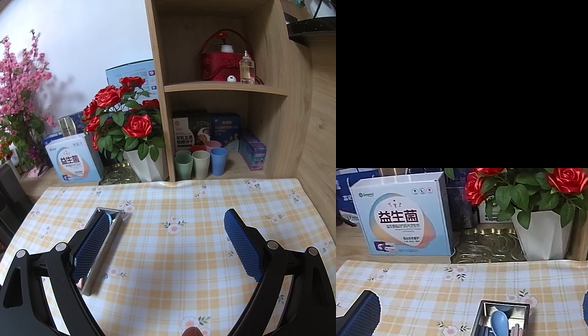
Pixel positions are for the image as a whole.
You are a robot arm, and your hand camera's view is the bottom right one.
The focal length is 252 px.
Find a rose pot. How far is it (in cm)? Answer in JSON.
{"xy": [543, 233], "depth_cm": 57.0}
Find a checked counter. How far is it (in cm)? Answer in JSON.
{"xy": [416, 315], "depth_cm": 50.1}
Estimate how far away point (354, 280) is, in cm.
60.7
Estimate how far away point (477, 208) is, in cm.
85.6
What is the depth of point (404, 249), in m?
0.73
